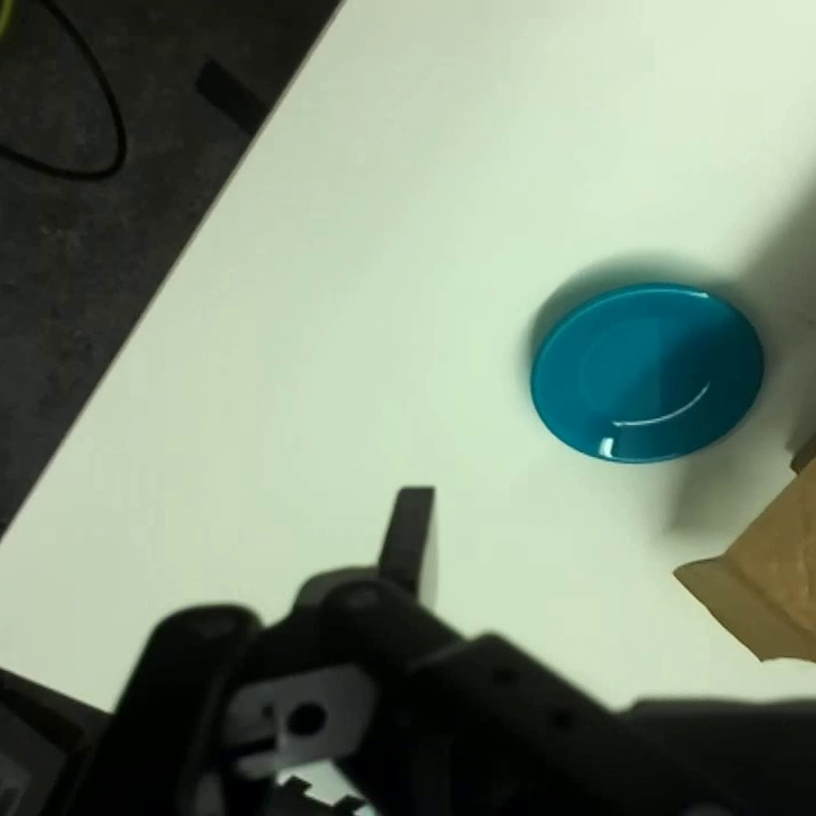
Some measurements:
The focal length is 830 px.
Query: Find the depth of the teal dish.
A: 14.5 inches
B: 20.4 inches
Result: A
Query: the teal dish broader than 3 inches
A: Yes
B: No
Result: A
